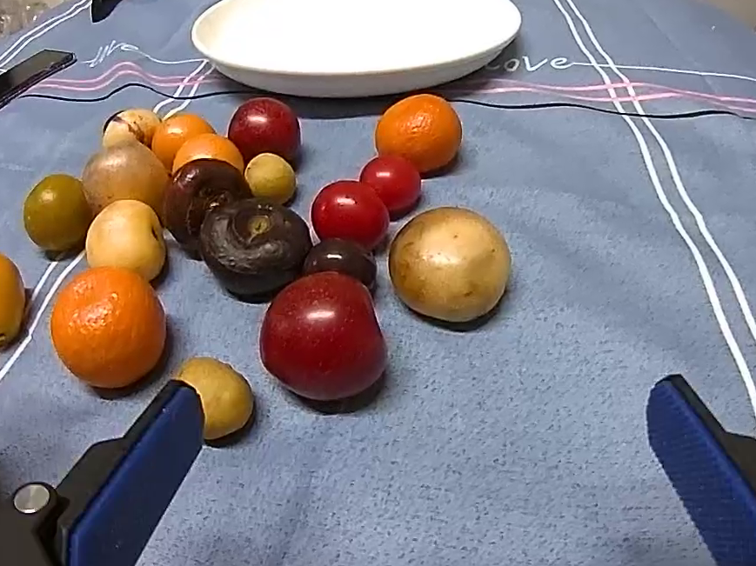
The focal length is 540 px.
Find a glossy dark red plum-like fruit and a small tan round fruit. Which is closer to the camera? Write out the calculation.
Glossy dark red plum-like fruit: at (320, 331), depth ≈ 15.5 cm
Small tan round fruit: at (451, 264), depth ≈ 18.9 cm
Compare the depths: 15.5 < 18.9
Answer: glossy dark red plum-like fruit
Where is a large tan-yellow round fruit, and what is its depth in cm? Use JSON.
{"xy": [127, 233], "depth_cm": 19.8}
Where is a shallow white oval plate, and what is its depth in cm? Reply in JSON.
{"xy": [349, 33], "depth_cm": 42.6}
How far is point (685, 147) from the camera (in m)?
0.291
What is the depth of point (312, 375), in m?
0.156
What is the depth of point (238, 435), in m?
0.161
